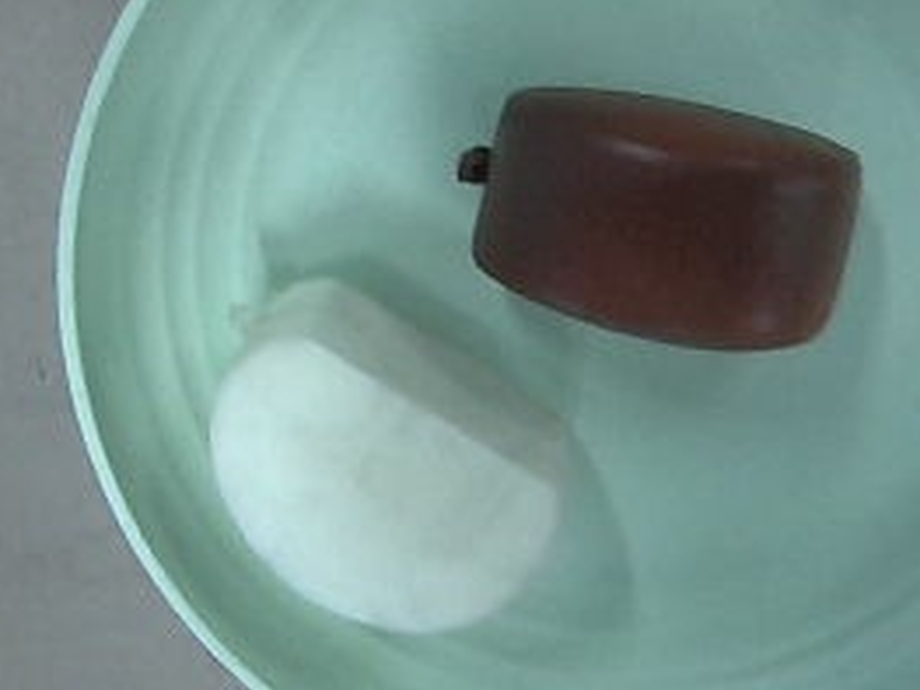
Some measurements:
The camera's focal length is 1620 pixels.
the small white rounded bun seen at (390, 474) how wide 6.2 centimetres
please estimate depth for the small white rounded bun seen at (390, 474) 26.8 centimetres
